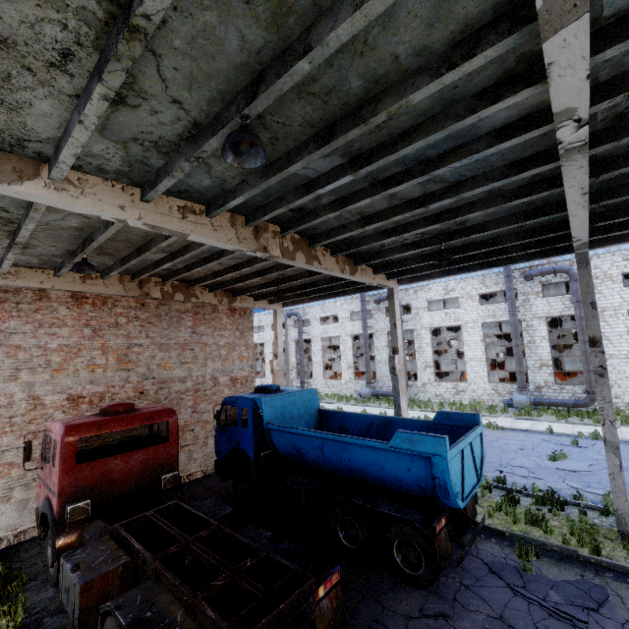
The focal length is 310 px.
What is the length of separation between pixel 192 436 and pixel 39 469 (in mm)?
5689

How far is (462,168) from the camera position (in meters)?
5.96

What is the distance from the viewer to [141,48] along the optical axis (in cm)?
276

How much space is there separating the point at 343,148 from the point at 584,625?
31.0ft

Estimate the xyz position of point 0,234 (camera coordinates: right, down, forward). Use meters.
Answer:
(-7.06, -1.80, 7.07)

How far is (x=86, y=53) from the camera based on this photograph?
10.0 ft

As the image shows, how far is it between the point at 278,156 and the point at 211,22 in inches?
89.9

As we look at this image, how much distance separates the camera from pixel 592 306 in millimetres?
8773

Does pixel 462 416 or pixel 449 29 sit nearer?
pixel 449 29

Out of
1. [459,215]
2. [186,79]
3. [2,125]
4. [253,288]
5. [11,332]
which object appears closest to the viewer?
[186,79]

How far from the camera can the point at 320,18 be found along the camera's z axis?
290 cm

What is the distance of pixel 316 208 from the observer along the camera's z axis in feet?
24.1

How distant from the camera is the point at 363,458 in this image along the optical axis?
7.84 meters

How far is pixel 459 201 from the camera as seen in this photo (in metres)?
7.15

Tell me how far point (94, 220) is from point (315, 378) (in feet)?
111

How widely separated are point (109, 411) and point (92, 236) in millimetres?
4637

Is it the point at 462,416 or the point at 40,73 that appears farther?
the point at 462,416

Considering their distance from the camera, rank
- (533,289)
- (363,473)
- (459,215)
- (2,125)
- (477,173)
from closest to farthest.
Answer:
(2,125) → (477,173) → (459,215) → (363,473) → (533,289)

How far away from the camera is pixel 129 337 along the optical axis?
1226 centimetres

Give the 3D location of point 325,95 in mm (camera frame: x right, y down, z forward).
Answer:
(141, -2721, 3914)

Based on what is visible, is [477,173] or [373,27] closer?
[373,27]

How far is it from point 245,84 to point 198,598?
6.96 m

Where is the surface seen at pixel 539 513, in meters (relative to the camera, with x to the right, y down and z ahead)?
(6.28, 5.57, 8.80)
